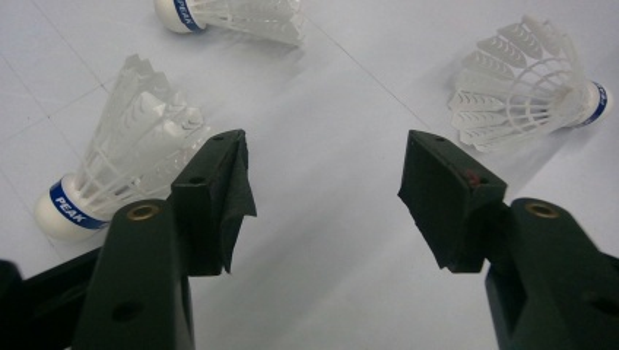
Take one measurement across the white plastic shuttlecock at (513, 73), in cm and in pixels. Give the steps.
Actual size ≈ 5.6 cm
Opposite edges: (495, 36), (543, 132)
Size in the image = √((543 - 495)² + (132 - 36)²) = 107 px
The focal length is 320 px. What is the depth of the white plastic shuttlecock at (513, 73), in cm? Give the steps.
Depth = focal length × actual size / size in the image = 320 × 5.6 / 107 = 16.7 cm
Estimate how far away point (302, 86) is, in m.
0.183
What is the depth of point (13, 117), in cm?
16.3
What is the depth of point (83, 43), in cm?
18.1
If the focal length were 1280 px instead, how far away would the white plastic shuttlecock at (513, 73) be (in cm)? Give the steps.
Depth = focal length × actual size / size in the image = 1280 × 5.6 / 107 = 67.0 cm
